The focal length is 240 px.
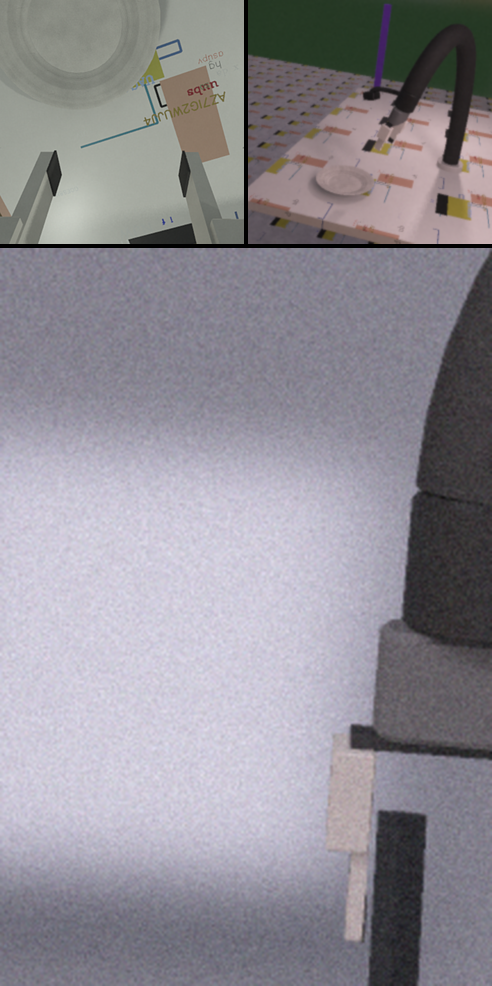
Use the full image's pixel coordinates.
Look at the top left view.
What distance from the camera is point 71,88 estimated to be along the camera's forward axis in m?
0.253

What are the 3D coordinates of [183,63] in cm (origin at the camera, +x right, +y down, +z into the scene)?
(6.7, -6.4, 25.1)

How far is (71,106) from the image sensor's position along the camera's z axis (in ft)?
0.827

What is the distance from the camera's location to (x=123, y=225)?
320mm

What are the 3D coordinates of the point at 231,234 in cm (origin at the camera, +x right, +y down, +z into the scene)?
(3.8, 3.9, 8.4)

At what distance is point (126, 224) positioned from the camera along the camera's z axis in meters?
0.319

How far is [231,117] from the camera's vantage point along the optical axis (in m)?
0.267

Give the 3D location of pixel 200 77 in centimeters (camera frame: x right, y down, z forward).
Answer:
(8.5, -4.9, 25.5)

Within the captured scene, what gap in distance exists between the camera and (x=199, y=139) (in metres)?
0.277

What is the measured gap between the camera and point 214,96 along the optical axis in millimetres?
261

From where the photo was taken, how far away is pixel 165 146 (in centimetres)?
28.2

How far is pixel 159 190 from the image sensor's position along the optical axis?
30.1 centimetres

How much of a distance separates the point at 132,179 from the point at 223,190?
0.113 meters
